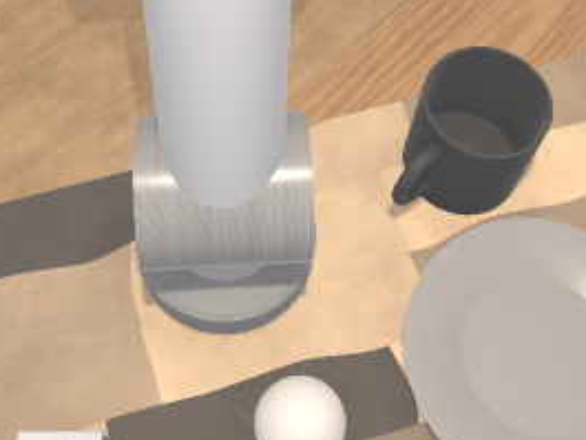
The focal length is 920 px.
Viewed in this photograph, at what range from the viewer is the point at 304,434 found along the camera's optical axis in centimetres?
55.9

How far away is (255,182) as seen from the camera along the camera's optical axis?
1.683ft

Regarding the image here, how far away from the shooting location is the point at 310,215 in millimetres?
530

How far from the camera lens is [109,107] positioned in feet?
4.851

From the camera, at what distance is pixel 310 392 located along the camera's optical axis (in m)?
0.570

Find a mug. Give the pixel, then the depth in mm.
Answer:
(478, 118), 709 mm

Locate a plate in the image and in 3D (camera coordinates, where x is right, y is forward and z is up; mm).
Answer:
[547, 361], at (172, 635, -94)

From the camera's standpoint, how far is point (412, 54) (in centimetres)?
73.6

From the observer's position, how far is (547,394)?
0.627 m
